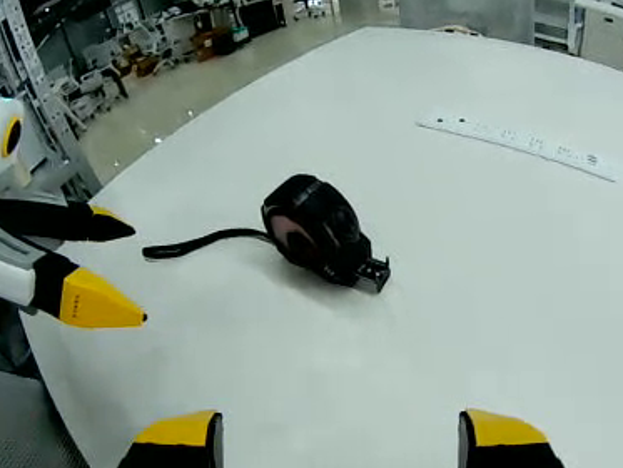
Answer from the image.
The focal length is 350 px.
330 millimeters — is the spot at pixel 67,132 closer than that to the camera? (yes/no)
No.
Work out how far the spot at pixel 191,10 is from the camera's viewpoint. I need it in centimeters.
The spot at pixel 191,10 sits about 429.8 centimeters away.
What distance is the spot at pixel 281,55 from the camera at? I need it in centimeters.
349.9 centimeters, roughly.
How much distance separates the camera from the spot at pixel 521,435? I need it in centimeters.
I'd say 6.9 centimeters.
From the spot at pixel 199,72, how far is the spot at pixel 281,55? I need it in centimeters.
Looks like 104.3 centimeters.
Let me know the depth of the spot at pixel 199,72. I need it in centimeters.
Its depth is about 377.6 centimeters.
